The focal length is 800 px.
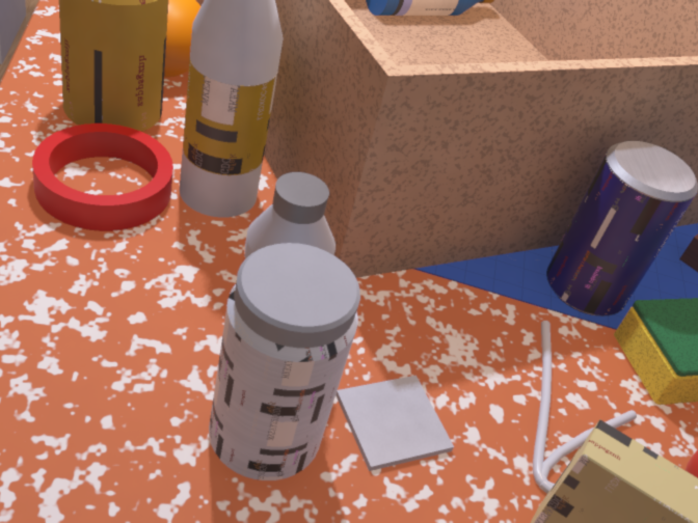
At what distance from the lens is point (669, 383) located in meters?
0.54

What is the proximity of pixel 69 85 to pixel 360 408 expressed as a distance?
1.132ft

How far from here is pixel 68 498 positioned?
41.7cm

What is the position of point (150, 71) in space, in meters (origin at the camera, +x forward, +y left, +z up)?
(0.619, 0.154, 0.147)

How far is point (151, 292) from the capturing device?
0.53 m

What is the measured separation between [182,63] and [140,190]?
176 mm

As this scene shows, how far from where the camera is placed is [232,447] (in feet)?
1.41

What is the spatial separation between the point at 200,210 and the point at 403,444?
24.0 centimetres

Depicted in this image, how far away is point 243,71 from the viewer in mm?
520

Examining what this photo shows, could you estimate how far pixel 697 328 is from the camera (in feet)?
1.84

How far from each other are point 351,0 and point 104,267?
1.680ft

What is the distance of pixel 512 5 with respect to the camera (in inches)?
37.58

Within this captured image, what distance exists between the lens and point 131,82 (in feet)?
2.01

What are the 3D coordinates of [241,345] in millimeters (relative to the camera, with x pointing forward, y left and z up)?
(379, 51, -40)

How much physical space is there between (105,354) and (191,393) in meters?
0.06

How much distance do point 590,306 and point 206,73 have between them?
32.5cm

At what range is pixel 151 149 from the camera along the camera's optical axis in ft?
1.99

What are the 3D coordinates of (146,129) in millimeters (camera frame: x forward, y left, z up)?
(654, 165, 108)
